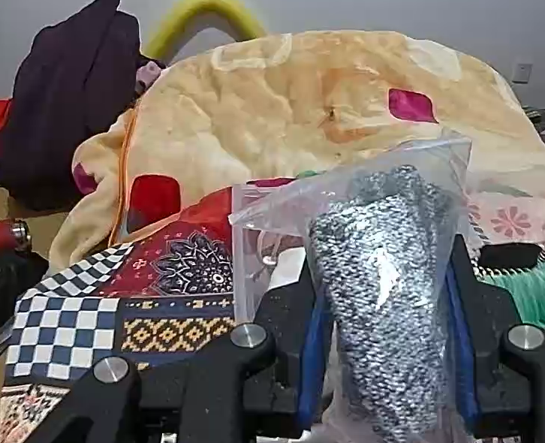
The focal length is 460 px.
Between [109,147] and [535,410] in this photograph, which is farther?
[109,147]

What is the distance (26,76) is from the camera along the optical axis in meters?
0.773

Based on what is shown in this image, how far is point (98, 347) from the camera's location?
28.8 cm

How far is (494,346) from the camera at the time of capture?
77 millimetres

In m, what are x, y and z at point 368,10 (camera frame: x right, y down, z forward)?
(0.316, -0.735, 1.465)

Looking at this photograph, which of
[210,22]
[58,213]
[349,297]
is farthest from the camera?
[210,22]

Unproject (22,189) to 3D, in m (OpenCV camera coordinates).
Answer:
(-0.461, -0.034, 0.756)

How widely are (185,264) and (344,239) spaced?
33.2cm

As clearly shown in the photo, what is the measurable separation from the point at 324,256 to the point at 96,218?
528 mm

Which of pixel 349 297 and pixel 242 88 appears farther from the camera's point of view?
pixel 242 88

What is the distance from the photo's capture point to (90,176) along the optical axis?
0.636 meters

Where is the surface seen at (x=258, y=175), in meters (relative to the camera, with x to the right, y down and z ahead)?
(-0.020, -0.066, 0.666)

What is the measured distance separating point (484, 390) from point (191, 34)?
155.9 cm

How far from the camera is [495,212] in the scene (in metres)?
0.418

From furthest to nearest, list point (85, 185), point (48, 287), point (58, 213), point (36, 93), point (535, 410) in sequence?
point (58, 213), point (36, 93), point (85, 185), point (48, 287), point (535, 410)

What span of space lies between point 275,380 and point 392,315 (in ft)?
0.092

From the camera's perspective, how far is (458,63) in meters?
0.818

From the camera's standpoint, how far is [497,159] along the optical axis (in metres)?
0.652

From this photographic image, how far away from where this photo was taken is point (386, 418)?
91 mm

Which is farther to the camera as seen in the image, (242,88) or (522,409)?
(242,88)

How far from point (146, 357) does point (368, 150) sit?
44.0 centimetres

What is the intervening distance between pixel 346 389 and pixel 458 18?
1.746 m

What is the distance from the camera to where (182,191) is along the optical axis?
62.4 cm
